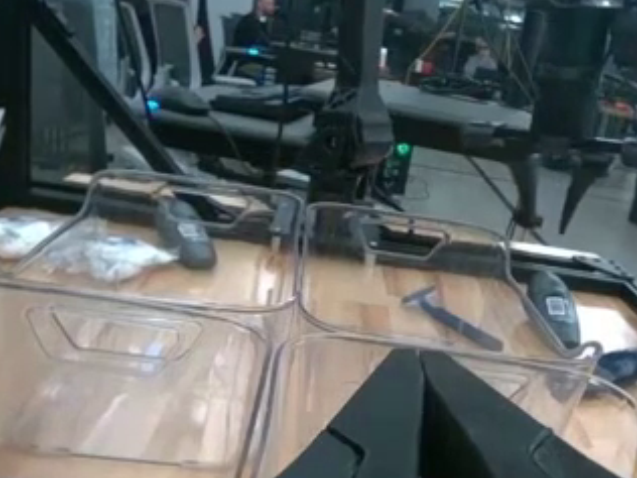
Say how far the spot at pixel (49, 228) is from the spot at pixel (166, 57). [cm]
301.5 cm
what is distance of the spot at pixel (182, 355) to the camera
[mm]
335 mm
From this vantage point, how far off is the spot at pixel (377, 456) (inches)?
2.6 in
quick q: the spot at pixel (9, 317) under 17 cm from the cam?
No
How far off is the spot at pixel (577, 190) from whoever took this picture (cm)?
58.2 cm
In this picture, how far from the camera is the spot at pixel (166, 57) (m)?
3.506 m
